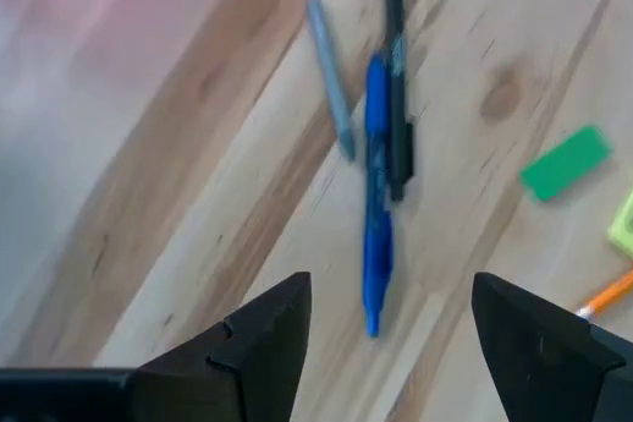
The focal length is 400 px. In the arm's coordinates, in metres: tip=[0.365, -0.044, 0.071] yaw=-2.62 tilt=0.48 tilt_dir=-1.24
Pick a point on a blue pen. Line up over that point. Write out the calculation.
Blue pen: at (378, 236)
Where the gripper would land: (368, 284)
Error right in the image ~ 0.005 m
Error up in the image ~ 0.024 m
Image right, in the arm's axes = (cos(yaw), sin(yaw)) = (cos(-2.62), sin(-2.62)) = (-0.867, -0.498)
Image up, in the arm's axes = (-sin(yaw), cos(yaw)) = (0.498, -0.867)
Move = error right * image right + error up * image up = 0.005 * (-0.867, -0.498) + 0.024 * (0.498, -0.867) = (0.008, -0.023) m
Goal = tip + move = (0.365, -0.044) + (0.008, -0.023) = (0.373, -0.067) m
Length of the move = sqrt(0.008**2 + (-0.023)**2) = 0.024 m
Lined up already (within 0.02 m)? 0.024 >= 0.02, so no
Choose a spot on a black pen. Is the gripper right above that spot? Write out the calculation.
Black pen: at (400, 164)
Where the gripper would land: (368, 284)
Error right in the image ~ 0.016 m
Error up in the image ~ 0.059 m
Image right, in the arm's axes = (cos(yaw), sin(yaw)) = (cos(-2.62), sin(-2.62)) = (-0.867, -0.498)
Image up, in the arm's axes = (-sin(yaw), cos(yaw)) = (0.498, -0.867)
Move = error right * image right + error up * image up = 0.016 * (-0.867, -0.498) + 0.059 * (0.498, -0.867) = (0.016, -0.059) m
Goal = tip + move = (0.365, -0.044) + (0.016, -0.059) = (0.381, -0.103) m
Length of the move = sqrt(0.016**2 + (-0.059)**2) = 0.061 m
Lined up (within 0.02 m)? 0.061 >= 0.02, so no
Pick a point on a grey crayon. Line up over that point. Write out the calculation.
Grey crayon: at (340, 109)
Where the gripper would land: (368, 284)
Error right in the image ~ -0.014 m
Error up in the image ~ 0.086 m
Image right, in the arm's axes = (cos(yaw), sin(yaw)) = (cos(-2.62), sin(-2.62)) = (-0.867, -0.498)
Image up, in the arm's axes = (-sin(yaw), cos(yaw)) = (0.498, -0.867)
Move = error right * image right + error up * image up = -0.014 * (-0.867, -0.498) + 0.086 * (0.498, -0.867) = (0.055, -0.068) m
Goal = tip + move = (0.365, -0.044) + (0.055, -0.068) = (0.420, -0.112) m
Length of the move = sqrt(0.055**2 + (-0.068)**2) = 0.087 m
Lined up already (within 0.02 m)? 0.087 >= 0.02, so no
